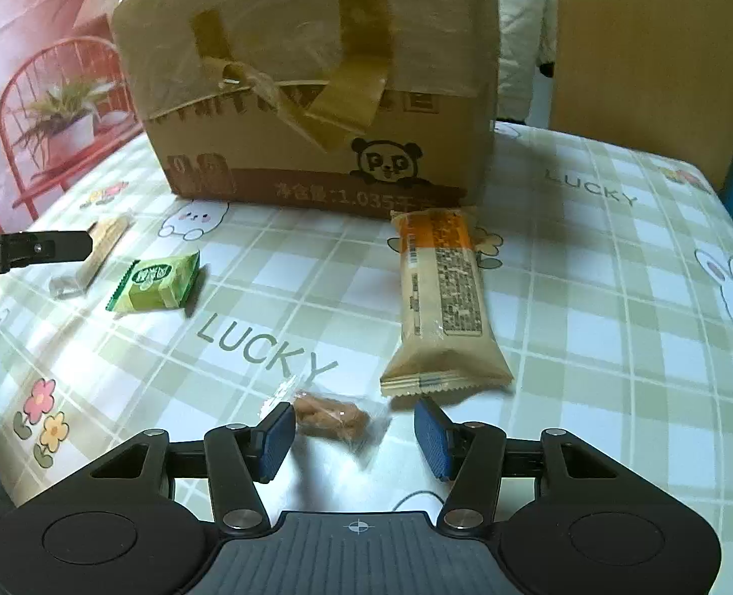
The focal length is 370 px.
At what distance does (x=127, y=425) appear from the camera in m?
0.176

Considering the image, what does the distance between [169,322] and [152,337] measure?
1.5cm

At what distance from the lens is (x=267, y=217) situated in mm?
291

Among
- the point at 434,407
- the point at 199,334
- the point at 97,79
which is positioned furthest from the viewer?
the point at 97,79

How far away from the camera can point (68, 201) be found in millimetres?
422

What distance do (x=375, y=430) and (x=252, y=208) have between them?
0.732 ft

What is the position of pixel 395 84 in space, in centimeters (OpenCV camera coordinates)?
(1.7, -12.1, 18.7)

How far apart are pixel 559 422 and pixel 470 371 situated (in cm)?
5.2

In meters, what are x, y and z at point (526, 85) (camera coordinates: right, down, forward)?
(0.339, -0.454, 0.649)

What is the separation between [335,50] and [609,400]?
240 millimetres

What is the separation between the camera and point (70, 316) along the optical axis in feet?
0.809

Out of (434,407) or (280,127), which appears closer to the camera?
(434,407)

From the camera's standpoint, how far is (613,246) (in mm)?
230

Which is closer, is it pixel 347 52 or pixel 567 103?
pixel 347 52

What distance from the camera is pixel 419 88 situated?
0.604 feet

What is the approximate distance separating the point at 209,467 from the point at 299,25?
0.222m

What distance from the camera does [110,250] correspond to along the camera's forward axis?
302mm

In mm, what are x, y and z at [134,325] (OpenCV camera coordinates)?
(-165, 18, 229)

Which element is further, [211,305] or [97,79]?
[97,79]

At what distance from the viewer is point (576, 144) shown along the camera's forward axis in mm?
353

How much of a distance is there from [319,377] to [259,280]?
0.291 feet

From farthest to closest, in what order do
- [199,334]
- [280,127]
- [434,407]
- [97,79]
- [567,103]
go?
[97,79]
[567,103]
[280,127]
[199,334]
[434,407]

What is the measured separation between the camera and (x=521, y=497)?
0.399 ft
